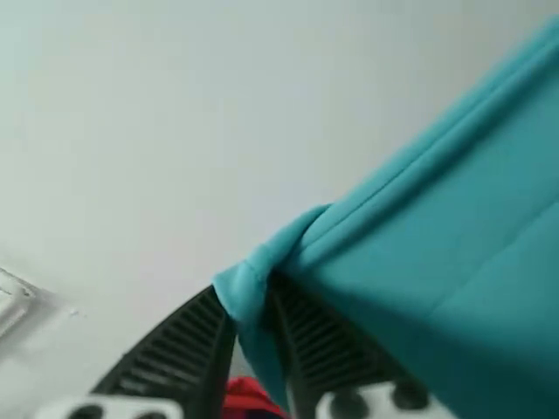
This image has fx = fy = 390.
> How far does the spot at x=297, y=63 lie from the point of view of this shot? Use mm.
462 millimetres
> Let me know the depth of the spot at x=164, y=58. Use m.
0.473 metres
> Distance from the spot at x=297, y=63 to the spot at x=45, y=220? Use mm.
389 millimetres
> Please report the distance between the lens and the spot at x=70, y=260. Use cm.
56.5 centimetres
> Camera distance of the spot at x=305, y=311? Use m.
0.109 metres
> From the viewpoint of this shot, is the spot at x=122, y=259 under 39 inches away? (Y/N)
Y
